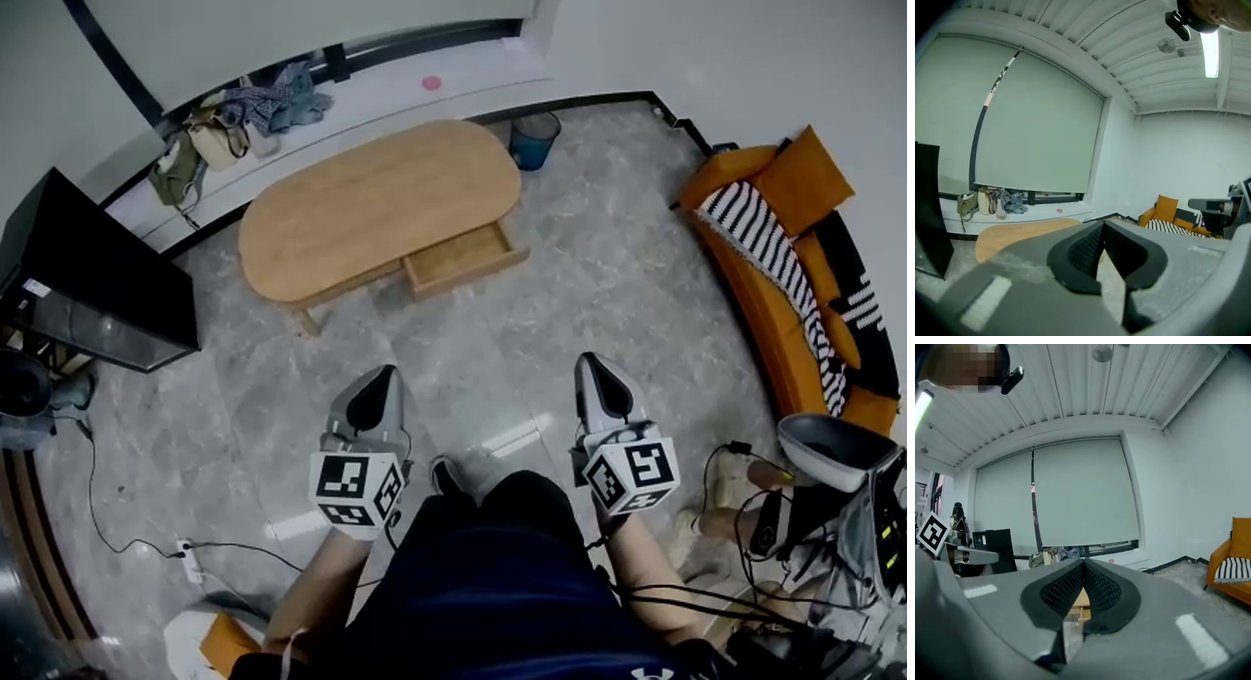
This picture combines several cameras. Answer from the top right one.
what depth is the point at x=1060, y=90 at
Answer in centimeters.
127.7 centimeters.
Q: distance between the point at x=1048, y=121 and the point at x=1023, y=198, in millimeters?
Somewhere around 1138 millimeters.
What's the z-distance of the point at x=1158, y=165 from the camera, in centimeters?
Roughly 167.4 centimeters from the viewpoint.
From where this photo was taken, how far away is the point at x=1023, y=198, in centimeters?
The point at x=1023, y=198 sits about 135.2 centimeters away.
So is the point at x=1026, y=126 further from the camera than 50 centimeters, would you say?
yes
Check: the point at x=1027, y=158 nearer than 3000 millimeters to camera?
yes
